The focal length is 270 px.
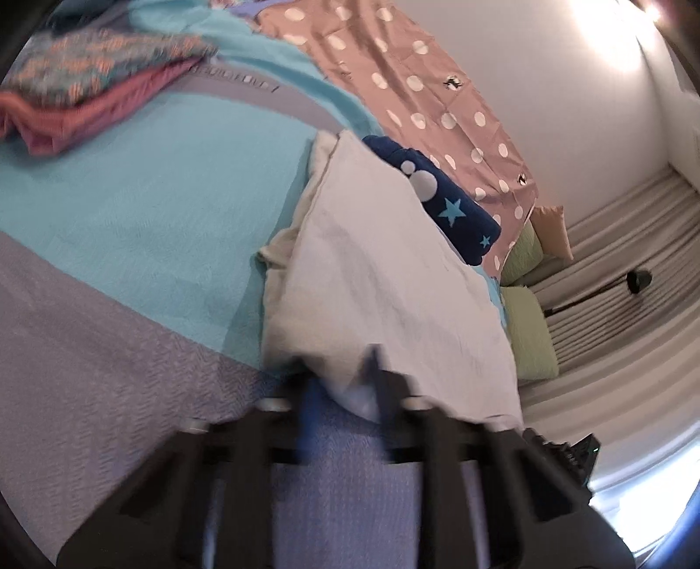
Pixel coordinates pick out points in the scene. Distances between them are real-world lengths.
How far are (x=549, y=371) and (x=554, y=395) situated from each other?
23.0 centimetres

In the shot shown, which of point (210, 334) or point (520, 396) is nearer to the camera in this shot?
point (210, 334)

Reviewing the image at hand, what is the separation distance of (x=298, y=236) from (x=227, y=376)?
0.247 ft

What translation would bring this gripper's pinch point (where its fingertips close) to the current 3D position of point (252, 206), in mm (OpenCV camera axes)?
(-54, -80, 14)

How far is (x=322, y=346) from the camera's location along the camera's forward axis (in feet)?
0.342

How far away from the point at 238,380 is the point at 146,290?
5.1cm

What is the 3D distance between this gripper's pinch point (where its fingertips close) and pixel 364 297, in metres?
0.036

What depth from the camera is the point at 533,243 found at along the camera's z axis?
4.072ft

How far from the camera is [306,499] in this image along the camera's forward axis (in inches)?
3.27

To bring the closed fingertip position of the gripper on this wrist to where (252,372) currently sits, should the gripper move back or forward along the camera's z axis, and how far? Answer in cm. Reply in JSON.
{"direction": "back", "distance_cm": 3.3}

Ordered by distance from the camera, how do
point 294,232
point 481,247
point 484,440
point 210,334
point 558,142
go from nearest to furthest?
1. point 484,440
2. point 210,334
3. point 294,232
4. point 481,247
5. point 558,142

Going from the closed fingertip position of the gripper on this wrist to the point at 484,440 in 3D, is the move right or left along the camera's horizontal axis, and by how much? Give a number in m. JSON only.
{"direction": "right", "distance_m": 0.042}

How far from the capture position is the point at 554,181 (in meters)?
1.129

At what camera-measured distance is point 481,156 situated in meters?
0.954

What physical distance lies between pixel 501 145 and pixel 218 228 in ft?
4.248

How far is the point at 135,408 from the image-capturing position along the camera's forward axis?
0.204 ft

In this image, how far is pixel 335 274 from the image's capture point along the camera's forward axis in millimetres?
137

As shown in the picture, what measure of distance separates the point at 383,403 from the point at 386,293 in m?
0.089

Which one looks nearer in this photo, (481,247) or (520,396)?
(481,247)

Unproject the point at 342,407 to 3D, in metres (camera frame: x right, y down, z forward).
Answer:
(-0.002, 0.057, 0.117)

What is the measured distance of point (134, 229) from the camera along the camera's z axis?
0.093 m

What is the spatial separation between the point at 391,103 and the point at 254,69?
53.7 centimetres

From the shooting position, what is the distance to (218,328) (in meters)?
0.097

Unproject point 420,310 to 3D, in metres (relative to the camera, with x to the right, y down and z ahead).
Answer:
(0.053, 0.018, 0.192)

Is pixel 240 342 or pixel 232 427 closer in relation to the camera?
pixel 232 427

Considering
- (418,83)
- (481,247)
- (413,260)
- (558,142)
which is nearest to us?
(413,260)

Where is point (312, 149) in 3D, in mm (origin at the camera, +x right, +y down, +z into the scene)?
(-30, -118, 212)
